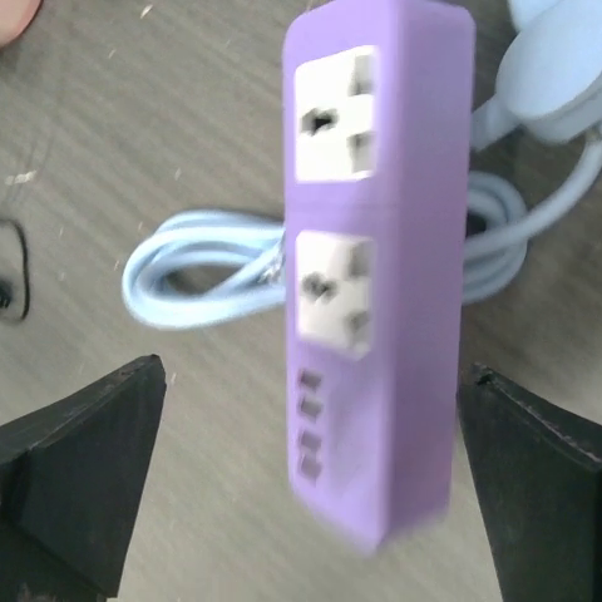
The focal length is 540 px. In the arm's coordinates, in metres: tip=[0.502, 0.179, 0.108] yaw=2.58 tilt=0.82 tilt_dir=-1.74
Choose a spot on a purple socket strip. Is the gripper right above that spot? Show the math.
Purple socket strip: at (379, 53)
Going straight down, the gripper lands at: (316, 368)
Gap right in the picture ≈ 0.021 m
Gap up in the picture ≈ 0.079 m
Picture right, in the arm's axes = (cos(yaw), sin(yaw)) = (cos(2.58), sin(2.58)) = (-0.846, 0.533)
Picture up, in the arm's axes = (-sin(yaw), cos(yaw)) = (-0.533, -0.846)
Move = gap right × picture right + gap up × picture up = 0.021 × (-0.846, 0.533) + 0.079 × (-0.533, -0.846) = (-0.060, -0.056) m
Target = tip + move = (0.502, 0.179) + (-0.060, -0.056) = (0.442, 0.123) m
Length of the move = √((-0.060)² + (-0.056)²) = 0.082 m
Lined up (within 0.02 m)? 0.082 ≥ 0.02, so no
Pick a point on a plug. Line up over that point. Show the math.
Plug: at (571, 65)
Going straight down, the gripper lands at: (316, 368)
Gap right in the picture ≈ 0.063 m
Gap up in the picture ≈ 0.084 m
Picture right, in the arm's axes = (cos(yaw), sin(yaw)) = (cos(2.58), sin(2.58)) = (-0.846, 0.533)
Picture up, in the arm's axes = (-sin(yaw), cos(yaw)) = (-0.533, -0.846)
Move = gap right × picture right + gap up × picture up = 0.063 × (-0.846, 0.533) + 0.084 × (-0.533, -0.846) = (-0.098, -0.037) m
Target = tip + move = (0.502, 0.179) + (-0.098, -0.037) = (0.404, 0.142) m
Length of the move = √((-0.098)² + (-0.037)²) = 0.105 m
Lined up before the move (within 0.02 m)? 0.105 ≥ 0.02, so no
